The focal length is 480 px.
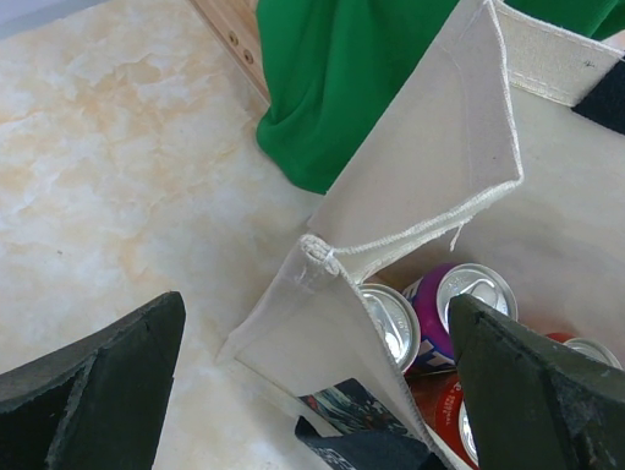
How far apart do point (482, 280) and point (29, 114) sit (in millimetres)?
363

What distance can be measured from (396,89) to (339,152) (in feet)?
0.208

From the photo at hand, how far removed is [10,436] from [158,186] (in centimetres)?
33.5

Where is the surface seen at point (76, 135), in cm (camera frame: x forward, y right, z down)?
(38.3, -19.0, -8.0)

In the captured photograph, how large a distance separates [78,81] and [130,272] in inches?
6.81

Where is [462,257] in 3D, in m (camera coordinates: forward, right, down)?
(0.328, 0.103, 0.016)

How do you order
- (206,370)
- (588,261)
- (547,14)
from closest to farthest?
(547,14)
(588,261)
(206,370)

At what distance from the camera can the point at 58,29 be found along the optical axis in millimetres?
412

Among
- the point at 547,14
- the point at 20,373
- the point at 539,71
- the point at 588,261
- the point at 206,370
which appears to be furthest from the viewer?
the point at 206,370

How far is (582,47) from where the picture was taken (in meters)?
0.171

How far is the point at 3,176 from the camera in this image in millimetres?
360

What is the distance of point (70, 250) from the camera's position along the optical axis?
35.2 cm

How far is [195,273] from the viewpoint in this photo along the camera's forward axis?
1.204 ft

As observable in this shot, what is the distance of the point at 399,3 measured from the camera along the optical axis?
0.305 metres

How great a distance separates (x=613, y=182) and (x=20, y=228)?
0.380 metres

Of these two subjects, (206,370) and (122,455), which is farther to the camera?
(206,370)

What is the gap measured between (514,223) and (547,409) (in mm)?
211

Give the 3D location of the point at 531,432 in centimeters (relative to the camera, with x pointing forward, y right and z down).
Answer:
(9.1, 4.2, 3.8)

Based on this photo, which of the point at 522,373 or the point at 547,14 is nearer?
the point at 522,373

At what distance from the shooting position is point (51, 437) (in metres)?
0.076

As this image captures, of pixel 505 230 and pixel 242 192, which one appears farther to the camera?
pixel 242 192

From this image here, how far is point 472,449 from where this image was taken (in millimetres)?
250

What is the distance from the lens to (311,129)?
37.5cm
